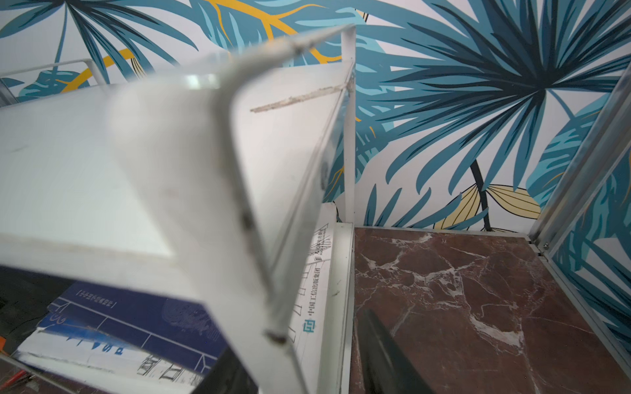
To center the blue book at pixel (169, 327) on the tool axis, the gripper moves 0.111 metres left and 0.078 metres down.
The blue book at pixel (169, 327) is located 0.144 metres from the end effector's fingertips.
